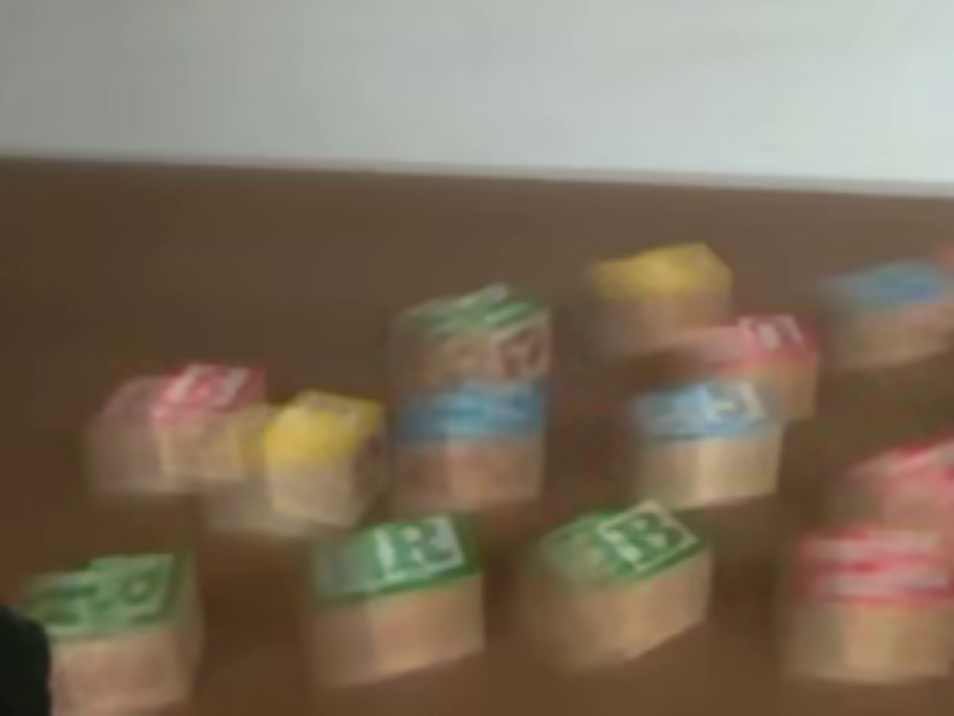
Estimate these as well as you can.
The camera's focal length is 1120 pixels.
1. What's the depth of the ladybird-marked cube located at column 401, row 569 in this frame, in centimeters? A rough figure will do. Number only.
32
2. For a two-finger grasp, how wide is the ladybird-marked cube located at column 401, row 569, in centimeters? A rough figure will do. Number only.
5
